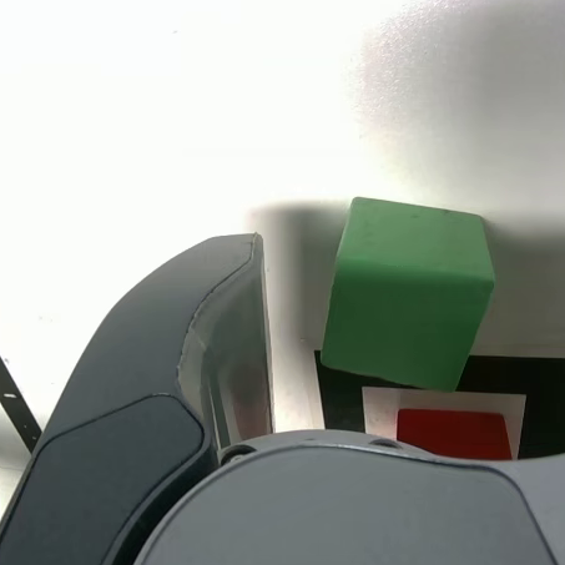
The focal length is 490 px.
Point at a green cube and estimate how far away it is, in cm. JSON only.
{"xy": [414, 271], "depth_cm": 12.6}
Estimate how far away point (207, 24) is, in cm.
14.4
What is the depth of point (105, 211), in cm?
19.0
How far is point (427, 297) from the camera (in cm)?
12.8
